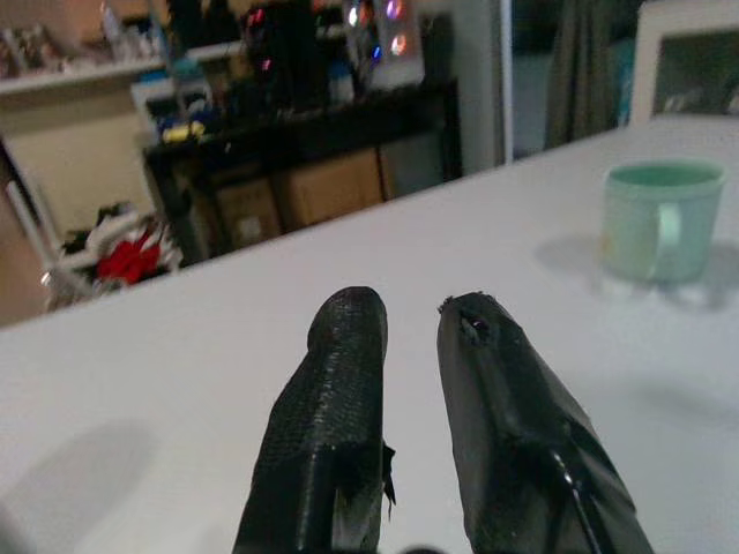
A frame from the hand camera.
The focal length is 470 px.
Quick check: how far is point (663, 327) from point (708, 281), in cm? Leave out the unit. 7.8
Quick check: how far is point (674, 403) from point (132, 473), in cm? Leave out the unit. 32.0
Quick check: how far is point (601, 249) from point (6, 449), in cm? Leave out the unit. 49.9
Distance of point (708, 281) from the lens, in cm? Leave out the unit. 36.3
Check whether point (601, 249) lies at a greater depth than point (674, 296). yes
